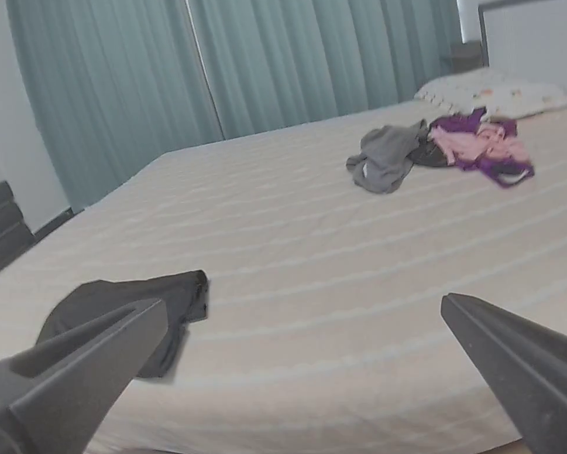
the surface at (471, 241) depth from viewpoint (meters) = 0.48
the surface at (471, 241) → the surface at (348, 313) length (meters) = 0.25
nearer the camera, the surface at (161, 214) or the surface at (103, 59) = surface at (161, 214)
the surface at (348, 313) compared to the surface at (389, 67), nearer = surface at (348, 313)
Euclidean distance the surface at (389, 67) to the surface at (114, 45) (meters) = 1.89
depth of the surface at (344, 27) (meters) = 1.54
distance camera to the surface at (114, 45) (meters) = 1.70
line length the surface at (344, 27) to the surface at (103, 59) (meters) = 1.71
